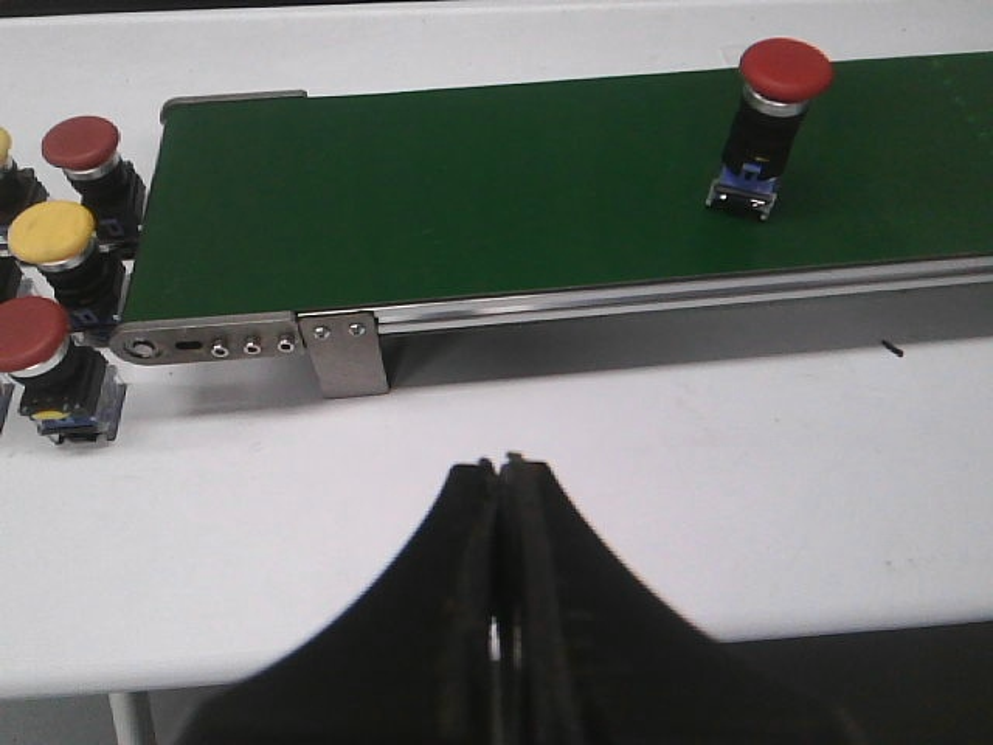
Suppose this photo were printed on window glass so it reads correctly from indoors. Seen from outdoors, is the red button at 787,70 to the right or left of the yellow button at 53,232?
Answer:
left
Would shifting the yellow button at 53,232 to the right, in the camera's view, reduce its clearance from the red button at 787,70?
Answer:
yes
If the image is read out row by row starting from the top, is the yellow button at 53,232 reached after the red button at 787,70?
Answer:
yes
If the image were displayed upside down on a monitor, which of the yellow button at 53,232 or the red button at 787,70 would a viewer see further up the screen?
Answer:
the yellow button
